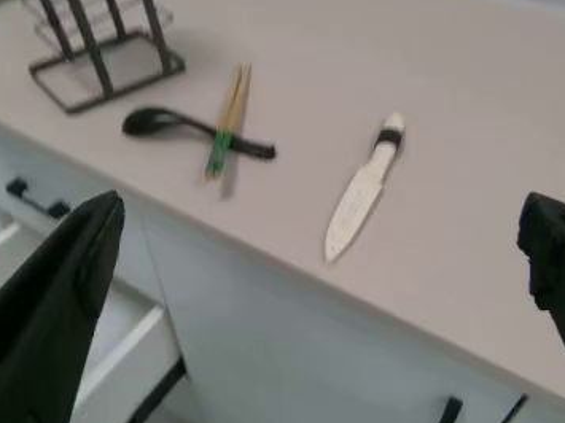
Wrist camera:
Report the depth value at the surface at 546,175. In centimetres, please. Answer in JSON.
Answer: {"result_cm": 48.4}
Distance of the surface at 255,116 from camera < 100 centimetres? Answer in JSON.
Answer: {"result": true}
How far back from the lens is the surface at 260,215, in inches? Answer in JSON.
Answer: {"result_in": 17.9}
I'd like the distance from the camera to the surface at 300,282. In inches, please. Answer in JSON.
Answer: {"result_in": 16.4}
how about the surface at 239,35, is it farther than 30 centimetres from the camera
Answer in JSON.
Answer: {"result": true}
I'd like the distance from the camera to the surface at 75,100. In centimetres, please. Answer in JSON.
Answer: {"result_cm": 57.5}
